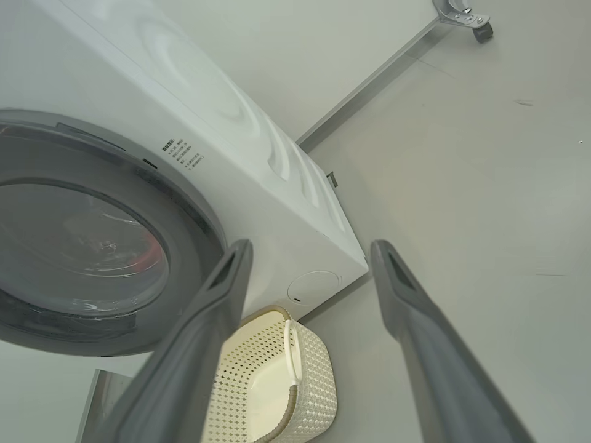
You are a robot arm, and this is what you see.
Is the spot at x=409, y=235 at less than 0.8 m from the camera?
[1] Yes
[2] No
[1]
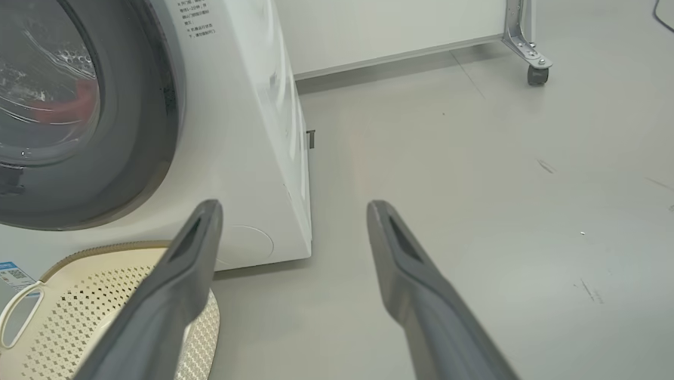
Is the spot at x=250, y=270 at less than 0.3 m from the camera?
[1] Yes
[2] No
[2]
